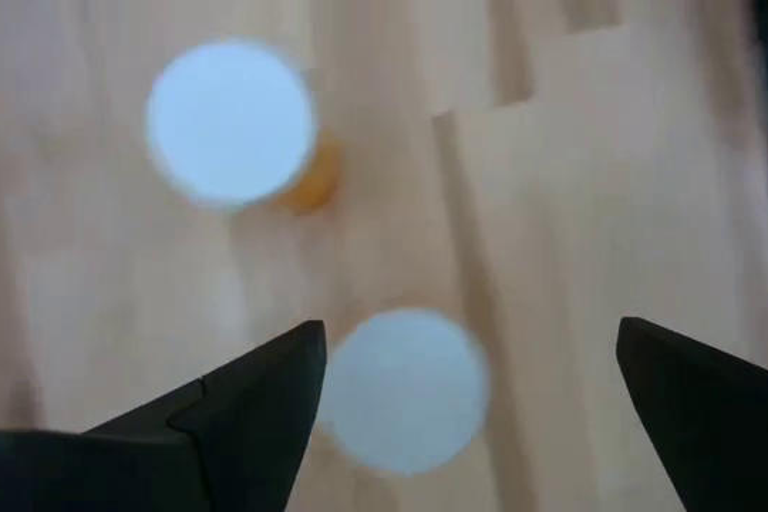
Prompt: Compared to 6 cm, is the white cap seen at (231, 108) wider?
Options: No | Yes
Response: No

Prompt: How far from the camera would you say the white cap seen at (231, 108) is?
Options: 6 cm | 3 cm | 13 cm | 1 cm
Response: 13 cm

